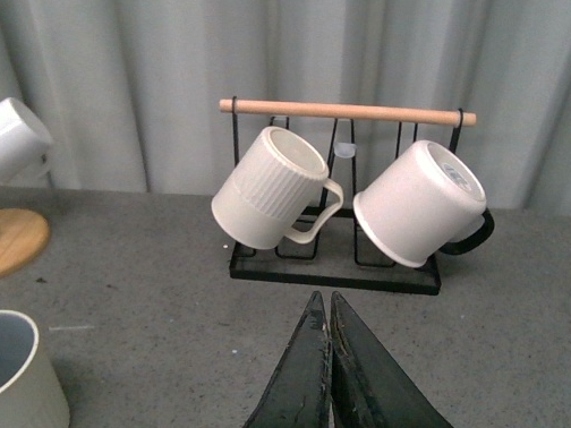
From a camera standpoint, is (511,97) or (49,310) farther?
(511,97)

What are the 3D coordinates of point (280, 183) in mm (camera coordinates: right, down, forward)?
(-5, -27, 406)

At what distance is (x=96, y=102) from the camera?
553mm

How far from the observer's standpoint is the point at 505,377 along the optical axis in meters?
0.395

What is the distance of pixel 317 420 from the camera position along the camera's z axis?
0.064m

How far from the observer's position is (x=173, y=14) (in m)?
0.496

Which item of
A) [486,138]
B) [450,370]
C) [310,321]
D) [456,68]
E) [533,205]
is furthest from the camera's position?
[533,205]

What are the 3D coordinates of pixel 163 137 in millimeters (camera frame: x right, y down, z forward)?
(-163, -102, 597)

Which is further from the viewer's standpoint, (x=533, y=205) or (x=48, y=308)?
(x=533, y=205)

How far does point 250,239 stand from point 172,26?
26.5cm

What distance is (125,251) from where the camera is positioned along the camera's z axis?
530 mm

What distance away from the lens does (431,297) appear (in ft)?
1.563

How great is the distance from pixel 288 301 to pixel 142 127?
31.0 centimetres

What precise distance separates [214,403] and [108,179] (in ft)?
1.247

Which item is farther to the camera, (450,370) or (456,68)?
(456,68)

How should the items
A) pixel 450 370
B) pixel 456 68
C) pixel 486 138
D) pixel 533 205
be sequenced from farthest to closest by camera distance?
pixel 533 205, pixel 486 138, pixel 456 68, pixel 450 370

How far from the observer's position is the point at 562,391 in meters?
0.384

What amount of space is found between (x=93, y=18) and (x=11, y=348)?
0.357 meters

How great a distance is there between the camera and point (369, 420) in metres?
0.066

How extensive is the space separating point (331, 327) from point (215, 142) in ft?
1.697

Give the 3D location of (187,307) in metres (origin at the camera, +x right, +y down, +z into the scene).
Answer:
(-0.099, 0.095, 0.458)

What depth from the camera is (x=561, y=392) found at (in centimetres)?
38.4

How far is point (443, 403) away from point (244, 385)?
6.51 inches
